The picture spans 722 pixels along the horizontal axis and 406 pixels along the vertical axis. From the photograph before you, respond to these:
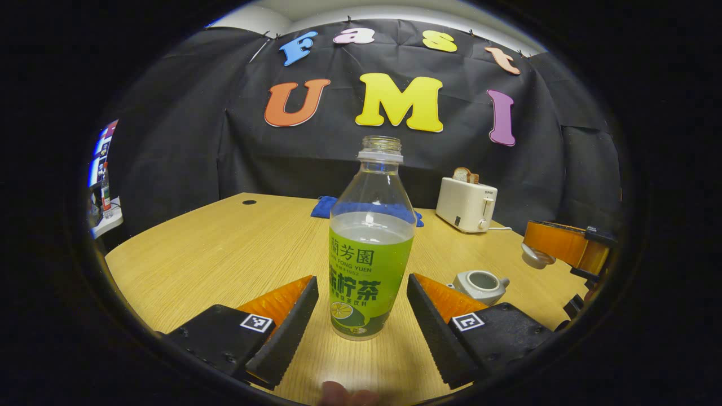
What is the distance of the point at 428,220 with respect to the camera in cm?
55.6

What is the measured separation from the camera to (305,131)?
2.071 feet

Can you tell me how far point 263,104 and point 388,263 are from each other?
90.2 centimetres

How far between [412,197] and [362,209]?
605 millimetres

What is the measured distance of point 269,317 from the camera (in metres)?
0.076

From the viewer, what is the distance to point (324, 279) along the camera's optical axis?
24.0cm

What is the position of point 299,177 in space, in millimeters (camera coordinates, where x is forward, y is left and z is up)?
(683, 248, 126)

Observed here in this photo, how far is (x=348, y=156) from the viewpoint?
2.113 feet

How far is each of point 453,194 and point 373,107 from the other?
469 millimetres

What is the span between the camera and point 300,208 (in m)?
0.563

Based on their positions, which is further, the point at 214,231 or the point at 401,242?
the point at 214,231

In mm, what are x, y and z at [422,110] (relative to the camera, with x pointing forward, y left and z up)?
(585, -246, 426)

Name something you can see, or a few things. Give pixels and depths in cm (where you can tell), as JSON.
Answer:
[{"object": "water bottle", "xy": [369, 248]}, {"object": "desk", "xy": [225, 254], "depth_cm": 24.7}]

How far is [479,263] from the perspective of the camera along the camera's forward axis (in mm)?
297

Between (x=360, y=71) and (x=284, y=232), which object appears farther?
(x=360, y=71)

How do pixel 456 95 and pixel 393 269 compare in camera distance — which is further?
pixel 456 95

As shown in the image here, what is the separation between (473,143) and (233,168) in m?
1.092

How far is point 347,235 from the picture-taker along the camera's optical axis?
0.369 feet
